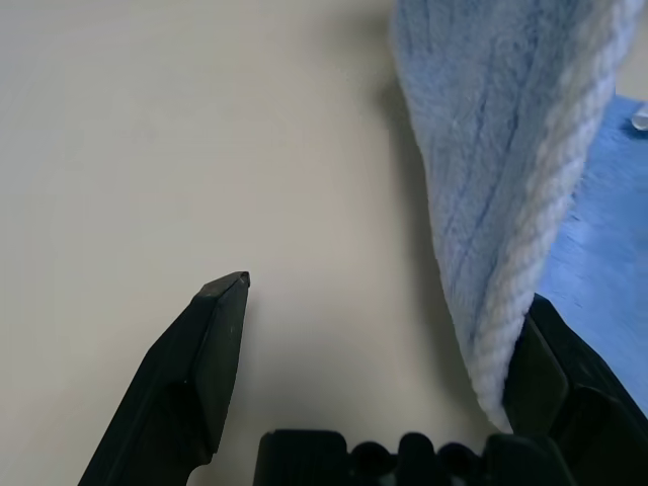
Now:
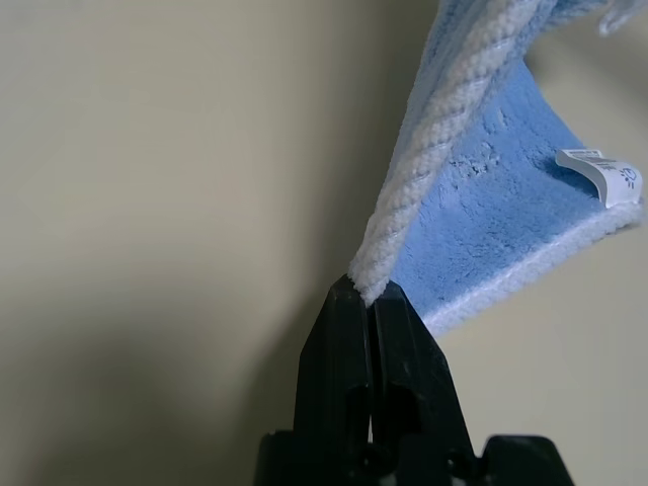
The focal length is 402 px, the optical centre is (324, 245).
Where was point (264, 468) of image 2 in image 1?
on the gripper
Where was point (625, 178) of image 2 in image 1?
out of view
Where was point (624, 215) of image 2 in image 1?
out of view
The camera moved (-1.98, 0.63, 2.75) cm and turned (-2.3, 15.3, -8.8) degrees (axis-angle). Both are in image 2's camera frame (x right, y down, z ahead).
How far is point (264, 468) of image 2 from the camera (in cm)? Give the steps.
In image 1: it moves with the camera, so can't triangulate
Depth by eye: about 5.7 cm
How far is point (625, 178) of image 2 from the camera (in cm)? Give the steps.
In image 1: out of view, so can't triangulate
Depth by eye: about 14.4 cm
